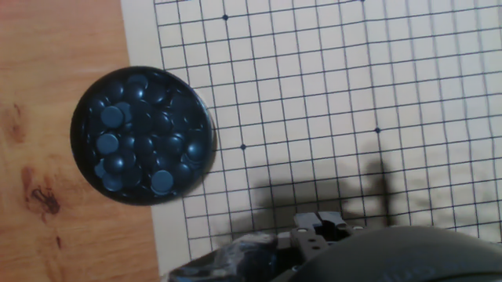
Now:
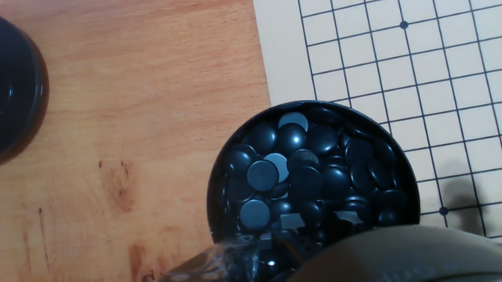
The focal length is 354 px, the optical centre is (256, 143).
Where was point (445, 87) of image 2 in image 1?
[250, 64]
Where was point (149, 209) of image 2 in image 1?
[36, 141]
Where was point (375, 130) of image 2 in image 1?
[188, 91]
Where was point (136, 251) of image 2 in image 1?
[27, 171]
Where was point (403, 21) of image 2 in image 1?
[225, 14]
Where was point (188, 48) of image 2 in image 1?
[68, 19]
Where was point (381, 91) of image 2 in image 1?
[208, 64]
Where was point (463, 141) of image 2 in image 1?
[258, 101]
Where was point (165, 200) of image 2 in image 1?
[49, 135]
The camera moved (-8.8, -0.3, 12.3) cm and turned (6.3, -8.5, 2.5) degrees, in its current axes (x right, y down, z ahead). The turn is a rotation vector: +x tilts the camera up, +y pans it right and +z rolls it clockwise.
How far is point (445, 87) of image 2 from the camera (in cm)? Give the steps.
Match in image 1: (250, 64)
Lens distortion: small
With the camera's turn undone = (250, 64) rotated by (-6.3, 8.5, -2.5) degrees = (300, 103)
Shift in x = 300 - 445 = -145 px
Pixels from centre = 300 - 256 = 44 px
Depth = (focal length · move right - pixels from centre · move ahead) / shift = (354 · (-8.8) - 44 · 12.3) / (-145) = (-3115.2 - 541.2) / (-145) = -3656.4 / (-145) = 25.2 cm
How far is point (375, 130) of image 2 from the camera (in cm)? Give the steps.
Match in image 1: (188, 91)
Lens distortion: small
With the camera's turn undone = (188, 91) rotated by (-6.3, 8.5, -2.5) degrees = (240, 133)
Shift in x = 240 - 375 = -135 px
Pixels from centre = 240 - 256 = -16 px
Depth = (focal length · move right - pixels from centre · move ahead) / shift = (354 · (-8.8) - (-16) · 12.3) / (-135) = (-3115.2 - (-196.8)) / (-135) = -2918.4 / (-135) = 21.6 cm
